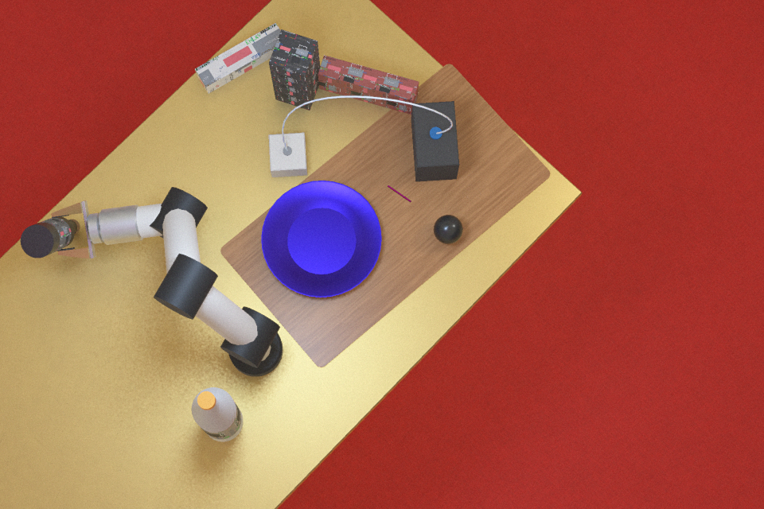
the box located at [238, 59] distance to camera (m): 3.0
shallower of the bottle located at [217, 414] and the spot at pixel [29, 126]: bottle located at [217, 414]
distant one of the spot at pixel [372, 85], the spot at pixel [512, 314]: spot at pixel [512, 314]
